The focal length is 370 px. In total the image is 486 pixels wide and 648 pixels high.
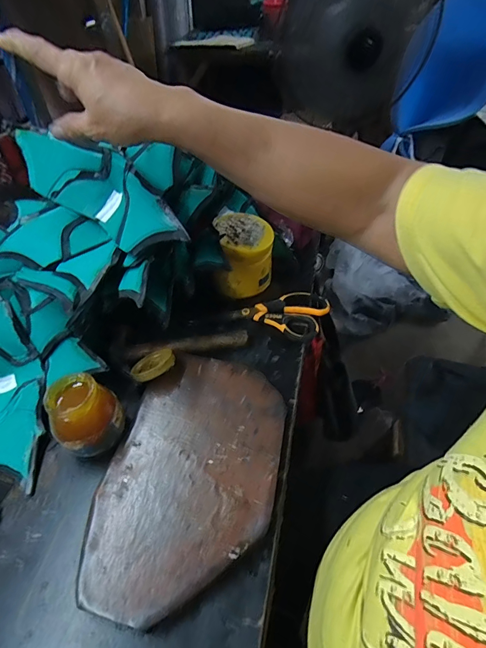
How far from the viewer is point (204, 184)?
1.446 ft

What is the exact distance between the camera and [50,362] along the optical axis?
474 millimetres

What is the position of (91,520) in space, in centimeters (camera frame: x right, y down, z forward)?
(-14.4, 18.8, 35.0)

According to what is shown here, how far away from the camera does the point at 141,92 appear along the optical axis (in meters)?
0.304

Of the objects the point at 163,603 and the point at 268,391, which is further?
the point at 268,391

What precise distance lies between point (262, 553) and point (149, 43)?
249.2 centimetres

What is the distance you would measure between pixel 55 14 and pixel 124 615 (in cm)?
173.2

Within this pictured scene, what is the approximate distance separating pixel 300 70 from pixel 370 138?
360 mm

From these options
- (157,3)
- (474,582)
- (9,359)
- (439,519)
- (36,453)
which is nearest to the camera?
(474,582)

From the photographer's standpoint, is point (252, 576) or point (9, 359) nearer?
point (252, 576)

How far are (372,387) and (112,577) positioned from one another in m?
1.094

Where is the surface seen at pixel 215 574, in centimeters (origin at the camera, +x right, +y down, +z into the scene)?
(-2.4, 21.9, 31.9)

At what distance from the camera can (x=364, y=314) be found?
55.88 inches

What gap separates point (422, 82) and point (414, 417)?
3.801 ft

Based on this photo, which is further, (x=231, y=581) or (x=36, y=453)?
(x=36, y=453)

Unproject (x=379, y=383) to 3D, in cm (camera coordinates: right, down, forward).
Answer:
(49.6, 21.8, 133.2)

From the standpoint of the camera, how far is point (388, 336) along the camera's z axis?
4.529ft

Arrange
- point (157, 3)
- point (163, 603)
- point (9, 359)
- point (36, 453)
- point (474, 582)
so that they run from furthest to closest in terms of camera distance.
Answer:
point (157, 3) → point (9, 359) → point (36, 453) → point (163, 603) → point (474, 582)

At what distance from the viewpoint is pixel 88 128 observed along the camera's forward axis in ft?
1.060

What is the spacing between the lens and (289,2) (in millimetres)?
1649

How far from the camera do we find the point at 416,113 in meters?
1.377

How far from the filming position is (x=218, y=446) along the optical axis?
39.4cm

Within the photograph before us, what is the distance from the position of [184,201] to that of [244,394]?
244 mm
